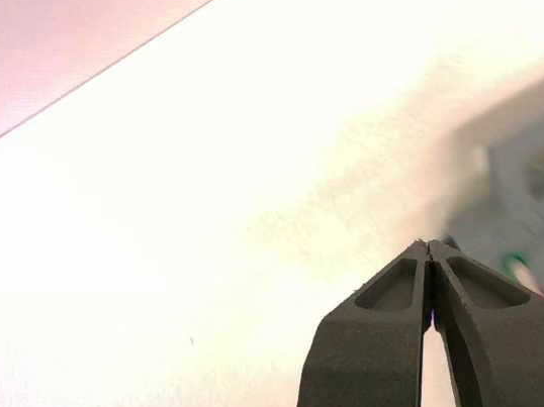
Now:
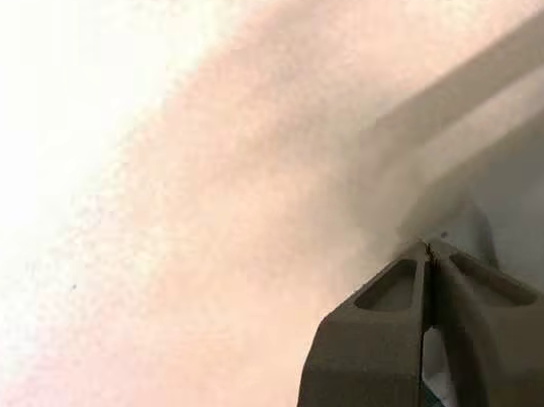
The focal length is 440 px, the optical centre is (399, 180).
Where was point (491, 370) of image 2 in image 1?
on the gripper
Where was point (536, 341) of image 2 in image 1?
on the gripper
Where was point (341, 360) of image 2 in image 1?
on the gripper
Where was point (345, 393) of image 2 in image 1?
on the gripper
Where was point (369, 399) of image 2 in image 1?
on the gripper
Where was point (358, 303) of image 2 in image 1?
on the gripper
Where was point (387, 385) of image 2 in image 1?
on the gripper
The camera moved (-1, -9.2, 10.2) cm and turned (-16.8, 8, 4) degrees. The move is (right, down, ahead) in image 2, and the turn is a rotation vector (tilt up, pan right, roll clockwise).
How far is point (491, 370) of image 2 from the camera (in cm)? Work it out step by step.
In image 1: it moves with the camera, so can't triangulate
Depth by eye ≈ 7.3 cm
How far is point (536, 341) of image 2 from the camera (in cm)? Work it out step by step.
In image 1: it moves with the camera, so can't triangulate
Depth by eye ≈ 7.5 cm
